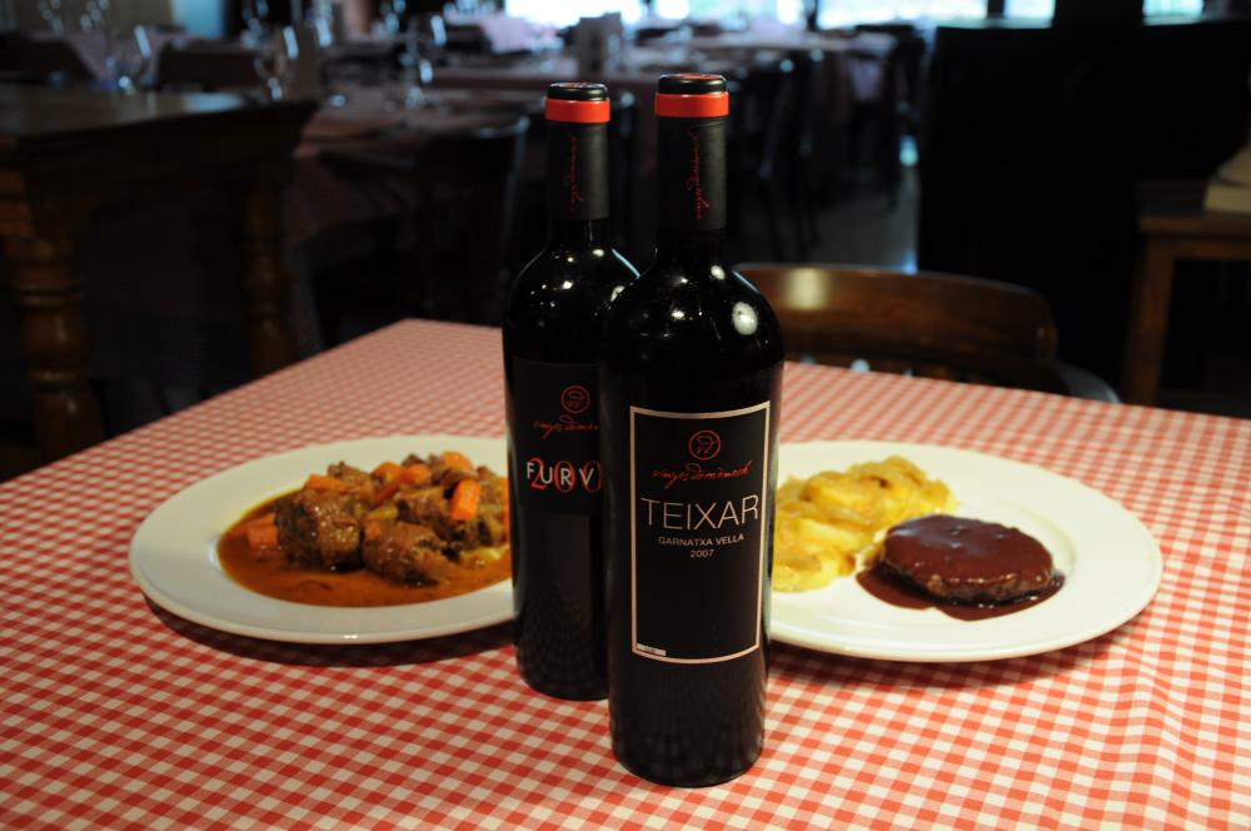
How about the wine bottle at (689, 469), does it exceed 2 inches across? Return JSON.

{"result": true}

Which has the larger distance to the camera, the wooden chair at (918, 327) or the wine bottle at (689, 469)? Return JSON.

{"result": "wooden chair"}

